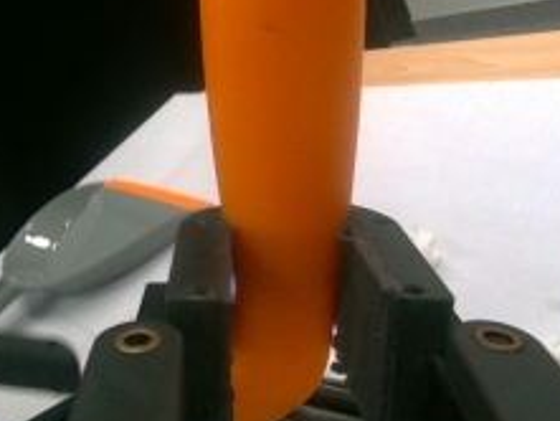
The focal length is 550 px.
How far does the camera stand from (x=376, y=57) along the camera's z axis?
551mm

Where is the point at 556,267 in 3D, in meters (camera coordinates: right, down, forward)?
(0.127, 0.027, 0.265)

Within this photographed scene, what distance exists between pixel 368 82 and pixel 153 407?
48.7 cm

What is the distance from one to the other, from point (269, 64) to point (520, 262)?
230 mm

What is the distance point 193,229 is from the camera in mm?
98

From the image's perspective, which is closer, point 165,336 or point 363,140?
point 165,336

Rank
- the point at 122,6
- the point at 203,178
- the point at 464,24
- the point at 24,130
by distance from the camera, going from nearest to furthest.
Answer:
1. the point at 203,178
2. the point at 24,130
3. the point at 122,6
4. the point at 464,24

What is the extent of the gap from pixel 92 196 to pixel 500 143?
0.38 metres

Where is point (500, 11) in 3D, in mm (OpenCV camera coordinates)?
(633, -576, 1658)

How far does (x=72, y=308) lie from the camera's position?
0.42 metres

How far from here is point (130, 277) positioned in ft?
1.38

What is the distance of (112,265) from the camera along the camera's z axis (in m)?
0.42

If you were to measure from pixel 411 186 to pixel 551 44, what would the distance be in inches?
7.31

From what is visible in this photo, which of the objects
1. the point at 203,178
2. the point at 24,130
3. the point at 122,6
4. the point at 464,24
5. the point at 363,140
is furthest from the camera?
the point at 464,24

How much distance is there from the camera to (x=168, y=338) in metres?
0.07

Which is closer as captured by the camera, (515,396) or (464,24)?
(515,396)

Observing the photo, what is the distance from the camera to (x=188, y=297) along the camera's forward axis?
7.4cm

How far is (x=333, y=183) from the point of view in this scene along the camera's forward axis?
93 millimetres

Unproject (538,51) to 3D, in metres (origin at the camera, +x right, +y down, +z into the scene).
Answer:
(0.195, -0.120, 0.438)

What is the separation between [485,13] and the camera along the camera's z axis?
1685mm

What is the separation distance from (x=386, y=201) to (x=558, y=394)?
0.964 ft

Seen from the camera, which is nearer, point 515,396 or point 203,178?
point 515,396

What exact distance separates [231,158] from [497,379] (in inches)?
1.99
